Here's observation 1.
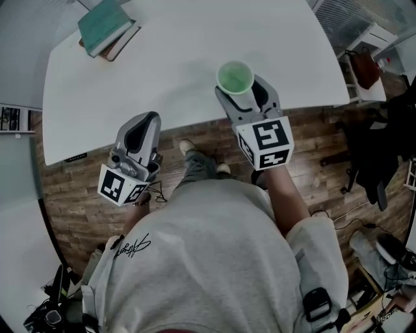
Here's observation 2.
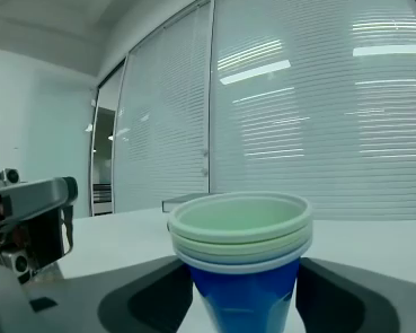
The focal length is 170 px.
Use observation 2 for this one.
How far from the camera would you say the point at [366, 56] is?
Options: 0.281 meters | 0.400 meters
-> 0.400 meters
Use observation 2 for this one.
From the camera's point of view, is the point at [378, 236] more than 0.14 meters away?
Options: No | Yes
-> Yes
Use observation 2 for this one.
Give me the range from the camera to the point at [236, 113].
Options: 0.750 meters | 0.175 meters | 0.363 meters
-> 0.750 meters
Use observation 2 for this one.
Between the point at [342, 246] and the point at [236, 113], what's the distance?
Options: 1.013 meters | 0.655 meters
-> 0.655 meters
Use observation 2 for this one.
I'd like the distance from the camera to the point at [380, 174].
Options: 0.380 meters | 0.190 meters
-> 0.380 meters
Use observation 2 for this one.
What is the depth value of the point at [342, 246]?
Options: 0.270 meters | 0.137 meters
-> 0.270 meters
